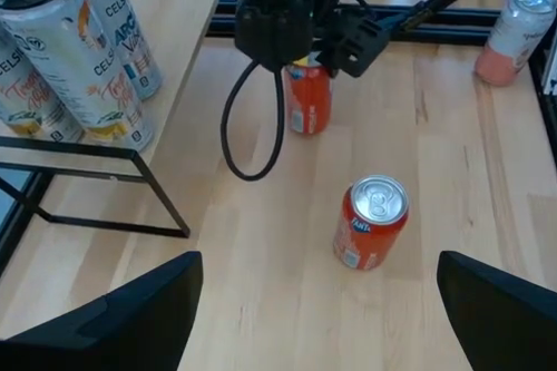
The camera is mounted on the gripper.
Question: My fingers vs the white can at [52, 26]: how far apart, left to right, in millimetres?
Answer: Left 158 millimetres.

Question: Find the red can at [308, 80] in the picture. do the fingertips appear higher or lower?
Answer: Lower.

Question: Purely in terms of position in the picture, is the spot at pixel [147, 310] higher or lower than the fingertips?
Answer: Lower.

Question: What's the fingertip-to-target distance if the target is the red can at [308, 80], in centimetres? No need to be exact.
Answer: 38 centimetres.

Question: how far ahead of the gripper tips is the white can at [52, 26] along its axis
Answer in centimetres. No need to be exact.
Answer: 16 centimetres.

